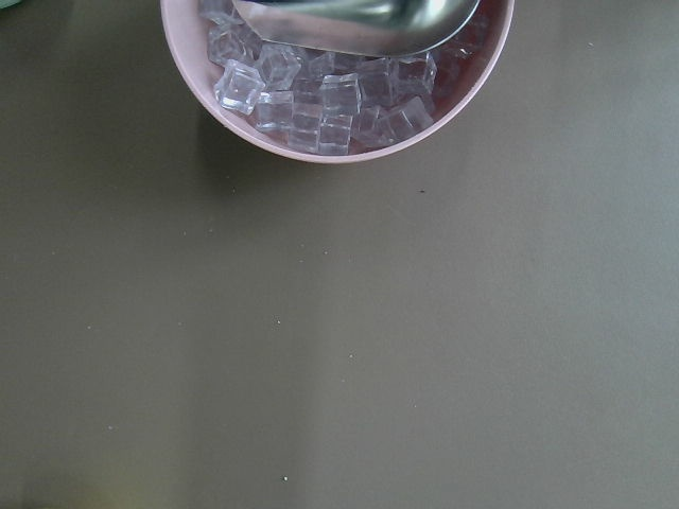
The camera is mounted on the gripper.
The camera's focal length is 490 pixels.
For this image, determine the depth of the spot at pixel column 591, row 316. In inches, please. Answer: 13.9
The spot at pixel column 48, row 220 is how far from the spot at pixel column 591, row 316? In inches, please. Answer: 16.3
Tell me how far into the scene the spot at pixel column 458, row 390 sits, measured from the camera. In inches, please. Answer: 14.1
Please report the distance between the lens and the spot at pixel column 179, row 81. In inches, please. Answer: 14.8
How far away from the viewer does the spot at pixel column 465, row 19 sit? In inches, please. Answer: 10.8
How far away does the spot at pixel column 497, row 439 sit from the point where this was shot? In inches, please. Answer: 14.0
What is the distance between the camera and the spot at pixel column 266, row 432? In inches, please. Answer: 14.3
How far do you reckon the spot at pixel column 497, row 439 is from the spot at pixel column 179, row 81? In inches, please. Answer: 14.1
